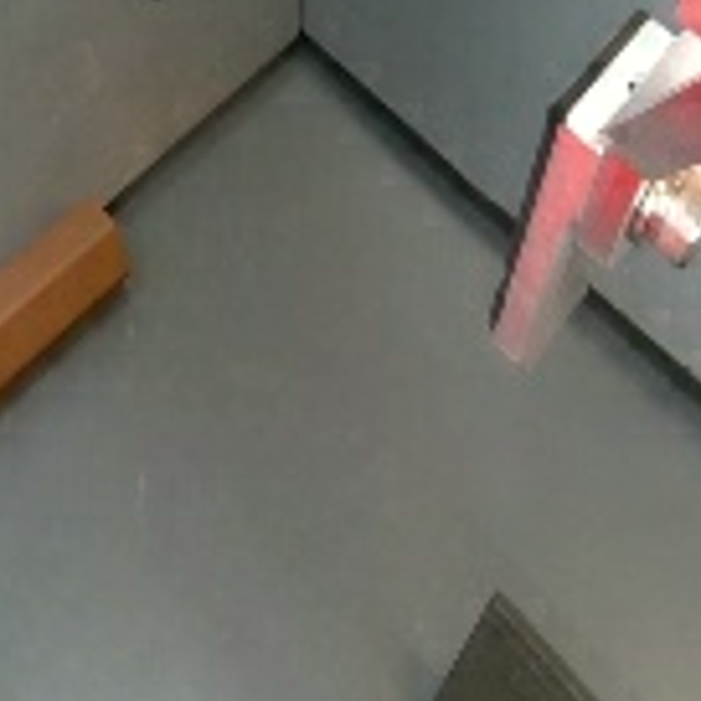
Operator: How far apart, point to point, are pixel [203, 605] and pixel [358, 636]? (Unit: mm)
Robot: 55
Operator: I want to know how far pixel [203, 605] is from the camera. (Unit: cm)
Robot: 28.7
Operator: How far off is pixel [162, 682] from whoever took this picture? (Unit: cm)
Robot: 27.5
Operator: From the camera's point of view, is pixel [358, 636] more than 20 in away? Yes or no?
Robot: No
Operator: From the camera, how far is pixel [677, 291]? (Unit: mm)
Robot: 332
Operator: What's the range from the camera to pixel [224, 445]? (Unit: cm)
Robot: 31.3
